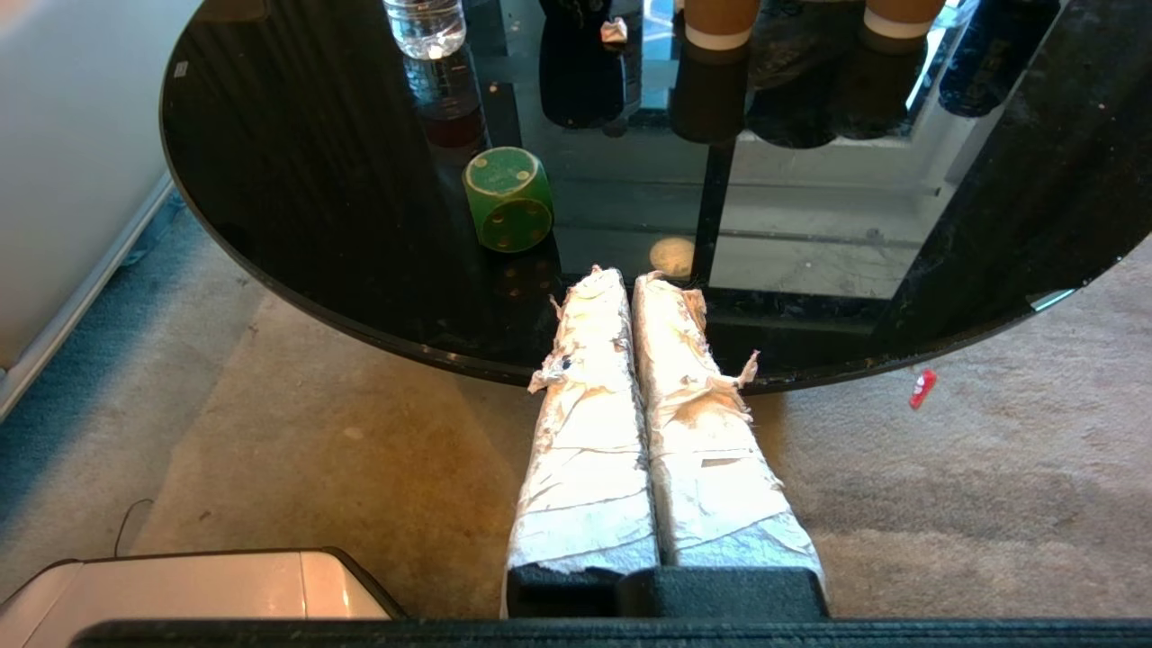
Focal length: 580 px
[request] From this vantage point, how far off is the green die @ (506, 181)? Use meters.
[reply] 0.359 m
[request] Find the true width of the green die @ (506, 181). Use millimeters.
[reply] 51 mm
